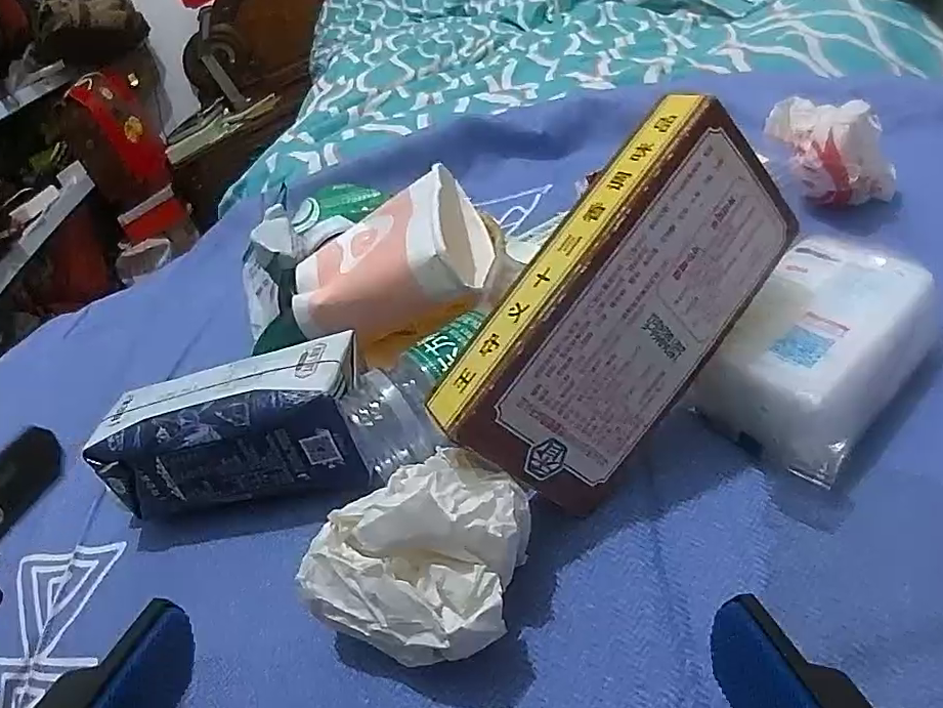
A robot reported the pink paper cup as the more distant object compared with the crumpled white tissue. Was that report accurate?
yes
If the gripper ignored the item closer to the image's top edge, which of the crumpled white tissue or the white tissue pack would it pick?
the crumpled white tissue
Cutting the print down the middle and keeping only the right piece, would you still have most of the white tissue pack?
yes
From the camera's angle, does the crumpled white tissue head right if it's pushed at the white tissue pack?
yes
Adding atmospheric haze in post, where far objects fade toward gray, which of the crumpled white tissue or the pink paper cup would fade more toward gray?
the pink paper cup
